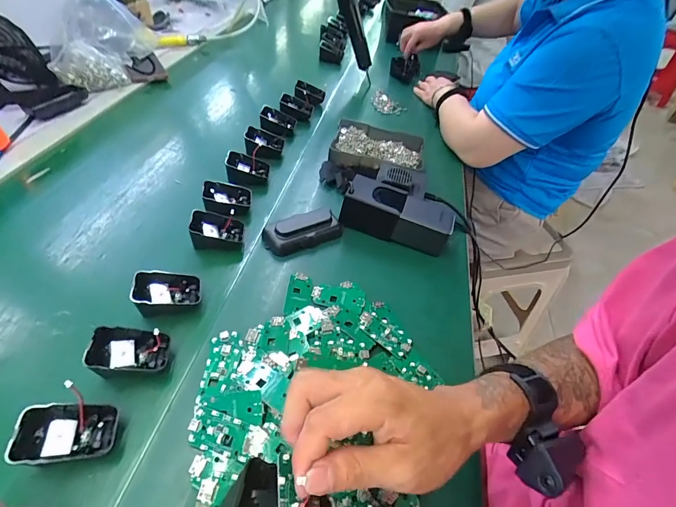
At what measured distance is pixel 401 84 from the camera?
3.175ft

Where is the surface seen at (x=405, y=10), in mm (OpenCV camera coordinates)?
(234, -846, 1257)

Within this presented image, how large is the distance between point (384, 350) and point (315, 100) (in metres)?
0.58

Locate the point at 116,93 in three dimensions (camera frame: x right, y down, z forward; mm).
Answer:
(-470, -339, 766)

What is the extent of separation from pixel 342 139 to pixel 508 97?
306mm

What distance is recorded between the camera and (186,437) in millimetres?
317

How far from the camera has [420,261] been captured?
51.9 centimetres

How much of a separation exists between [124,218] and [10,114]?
0.36 meters

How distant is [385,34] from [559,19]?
87.4cm

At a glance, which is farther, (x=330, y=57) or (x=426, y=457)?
(x=330, y=57)

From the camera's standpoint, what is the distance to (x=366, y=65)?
869 millimetres

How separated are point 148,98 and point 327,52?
1.591 ft

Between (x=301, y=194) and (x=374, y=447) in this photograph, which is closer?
(x=374, y=447)

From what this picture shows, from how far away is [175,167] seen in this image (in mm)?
600

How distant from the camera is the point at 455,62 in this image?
4.409 feet

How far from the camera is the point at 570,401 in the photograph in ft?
1.01

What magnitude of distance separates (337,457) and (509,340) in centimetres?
106.5

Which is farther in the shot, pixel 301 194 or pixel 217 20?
pixel 217 20

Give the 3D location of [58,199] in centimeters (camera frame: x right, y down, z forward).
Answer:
(-53.0, -10.3, 68.6)

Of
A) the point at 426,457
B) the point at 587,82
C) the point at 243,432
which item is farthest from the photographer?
the point at 587,82

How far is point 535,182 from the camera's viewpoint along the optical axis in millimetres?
749

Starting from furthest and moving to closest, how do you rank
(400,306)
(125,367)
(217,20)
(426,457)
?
(217,20) > (400,306) > (125,367) > (426,457)

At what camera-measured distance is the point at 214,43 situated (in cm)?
98.8
